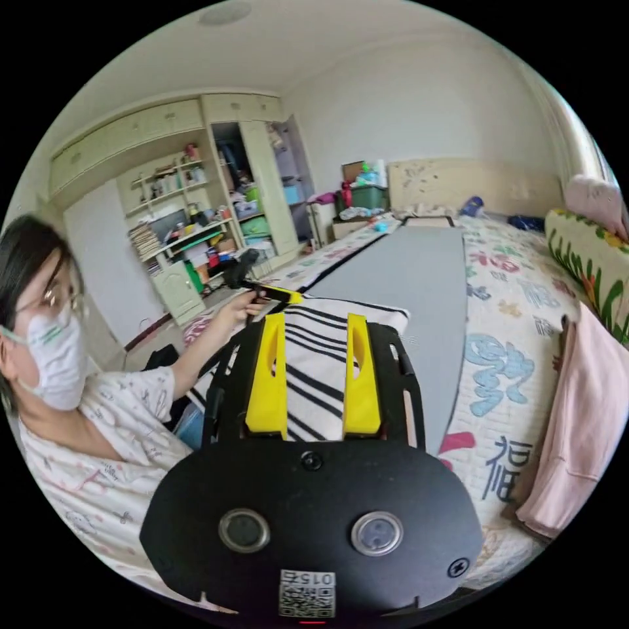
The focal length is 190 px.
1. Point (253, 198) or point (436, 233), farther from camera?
point (253, 198)
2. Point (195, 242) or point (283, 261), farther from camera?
point (283, 261)
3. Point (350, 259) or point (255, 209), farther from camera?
point (255, 209)
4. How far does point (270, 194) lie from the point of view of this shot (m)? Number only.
2.06
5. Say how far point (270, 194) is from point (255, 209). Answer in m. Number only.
0.28
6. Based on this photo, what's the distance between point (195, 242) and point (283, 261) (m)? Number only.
1.21
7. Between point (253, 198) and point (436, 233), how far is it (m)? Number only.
2.17
